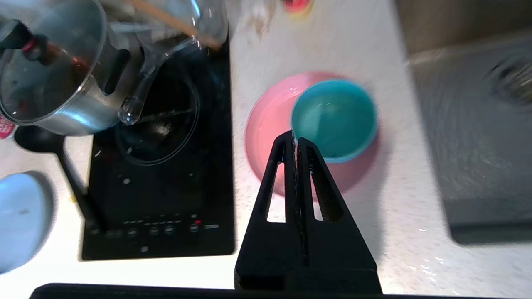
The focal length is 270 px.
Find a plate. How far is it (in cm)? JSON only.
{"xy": [266, 137], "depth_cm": 43.1}
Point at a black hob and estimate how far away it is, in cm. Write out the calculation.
Pixel: (157, 174)
Opposite edges: (153, 83), (158, 257)
Size in pixels = √((158 − 153)² + (257 − 83)²) = 174 px
True size ≈ 32.0 cm
Distance from the camera = focal length × true size / size in pixels = 270 × 32.0 / 174 = 49.7 cm
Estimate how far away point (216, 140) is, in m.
0.458
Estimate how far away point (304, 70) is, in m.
0.448
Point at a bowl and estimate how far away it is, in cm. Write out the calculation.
Pixel: (334, 120)
Opposite edges: (302, 93), (369, 144)
Size in pixels = √((369 − 302)² + (144 − 93)²) = 84 px
True size ≈ 11.6 cm
Distance from the camera = focal length × true size / size in pixels = 270 × 11.6 / 84 = 37.3 cm
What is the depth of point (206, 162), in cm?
45.3
